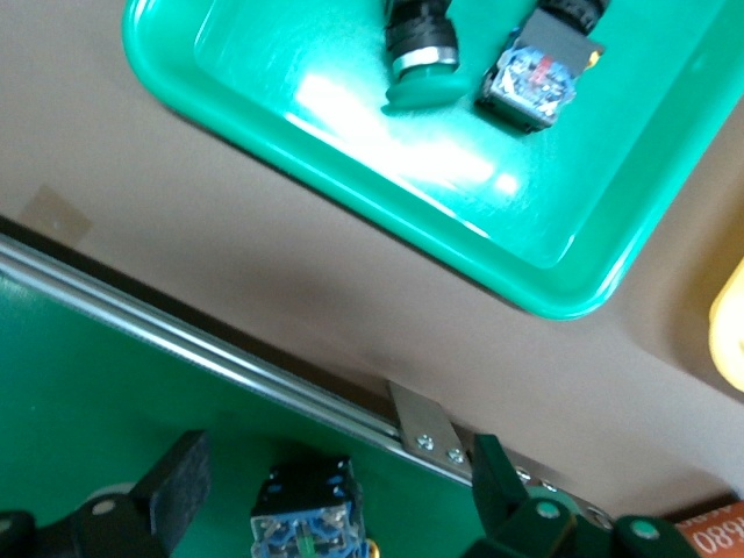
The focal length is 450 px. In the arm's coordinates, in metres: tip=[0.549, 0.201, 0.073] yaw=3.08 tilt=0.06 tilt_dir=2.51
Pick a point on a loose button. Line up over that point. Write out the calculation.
Loose button: at (305, 517)
Going straight down, the gripper lands at: (345, 429)
Gap right in the picture: about -0.014 m
Gap up in the picture: about -0.018 m
Picture right, in the arm's axes = (cos(yaw), sin(yaw)) = (cos(3.08), sin(3.08)) = (-0.998, 0.062)
Picture up, in the arm's axes = (-sin(yaw), cos(yaw)) = (-0.062, -0.998)
Move = gap right * picture right + gap up * picture up = -0.014 * (-0.998, 0.062) + (-0.018) * (-0.062, -0.998) = (0.015, 0.017) m
Goal = tip + move = (0.549, 0.201) + (0.015, 0.017) = (0.564, 0.218) m
Distance to move = sqrt(0.015^2 + 0.017^2) = 0.023 m
Lined up to begin with (within 0.02 m)? 0.023 >= 0.02, so no
